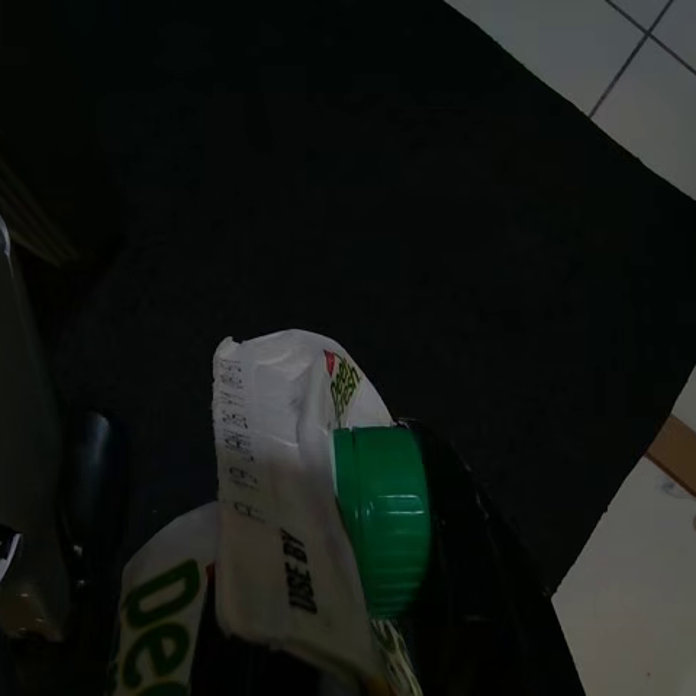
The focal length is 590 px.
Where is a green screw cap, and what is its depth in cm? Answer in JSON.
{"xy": [379, 515], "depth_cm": 6.8}
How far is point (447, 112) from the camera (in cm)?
61.2
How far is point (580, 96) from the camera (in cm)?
64.1
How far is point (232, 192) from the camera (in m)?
0.56
